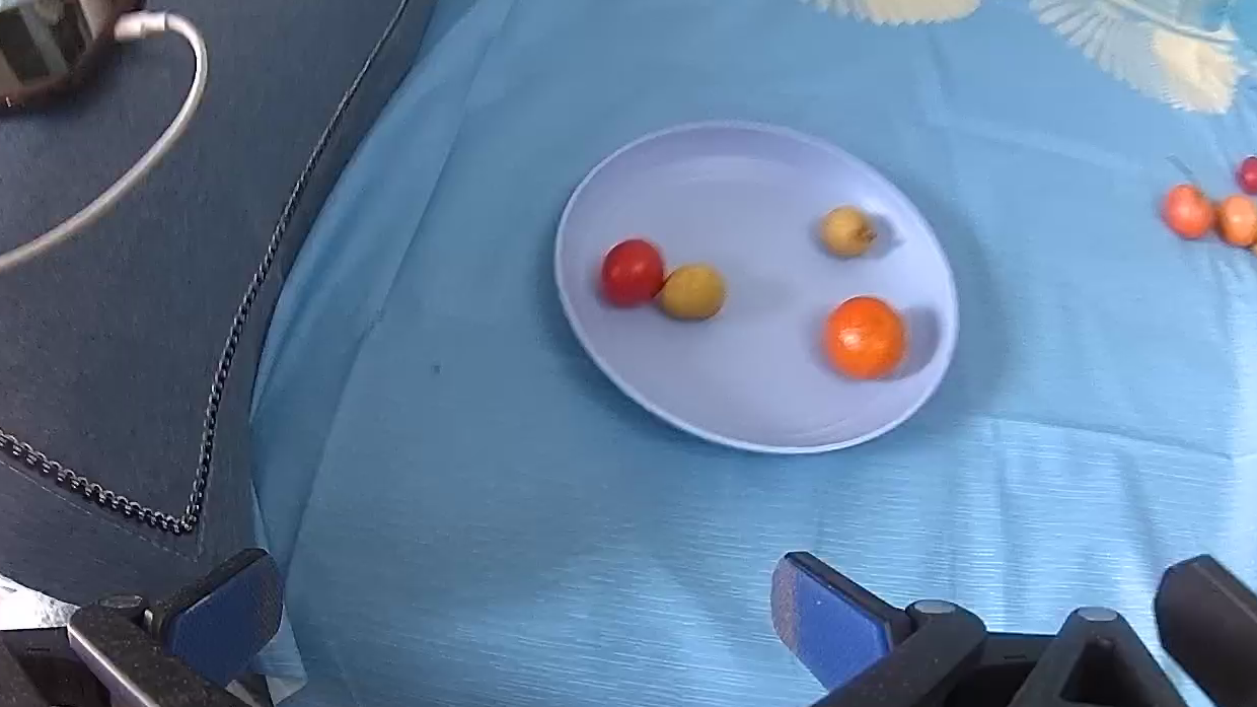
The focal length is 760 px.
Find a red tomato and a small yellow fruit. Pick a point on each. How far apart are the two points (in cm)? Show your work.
Red tomato: pixel (634, 267), depth ≈ 33.1 cm
Small yellow fruit: pixel (695, 290), depth ≈ 33.0 cm
Offset across the image ≈ 3.0 cm
Depth offset = 33.1 − 33.0 = 0.1 cm
Distance = √(offset across the image² + depth offset²) = √(3.0² + 0.1²) = 3.0 cm
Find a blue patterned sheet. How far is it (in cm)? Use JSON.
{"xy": [527, 574], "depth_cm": 29.2}
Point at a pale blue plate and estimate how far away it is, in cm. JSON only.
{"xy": [735, 199], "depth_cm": 37.4}
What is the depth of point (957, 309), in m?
0.343
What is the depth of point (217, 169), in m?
0.287
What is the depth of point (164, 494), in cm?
25.0
